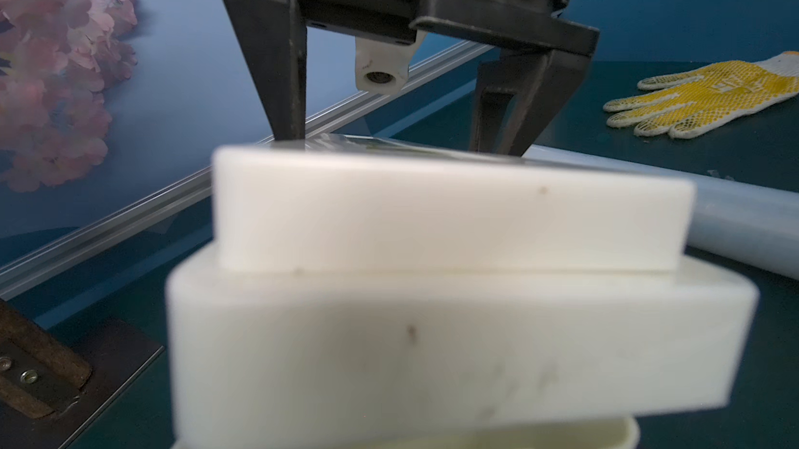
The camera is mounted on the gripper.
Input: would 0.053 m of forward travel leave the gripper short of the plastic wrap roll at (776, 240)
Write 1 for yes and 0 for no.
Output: 1
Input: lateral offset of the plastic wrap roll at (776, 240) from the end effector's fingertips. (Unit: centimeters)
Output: right 22.3
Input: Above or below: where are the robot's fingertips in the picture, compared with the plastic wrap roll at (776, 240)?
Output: below
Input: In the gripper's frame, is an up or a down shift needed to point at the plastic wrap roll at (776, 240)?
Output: down
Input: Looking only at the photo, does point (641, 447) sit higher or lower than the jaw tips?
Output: lower
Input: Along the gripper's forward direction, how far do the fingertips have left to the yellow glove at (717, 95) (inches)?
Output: 11.1
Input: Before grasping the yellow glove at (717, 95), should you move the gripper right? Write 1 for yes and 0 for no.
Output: 1
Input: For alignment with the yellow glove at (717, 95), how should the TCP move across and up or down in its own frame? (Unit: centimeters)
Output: right 32.1, then up 2.7
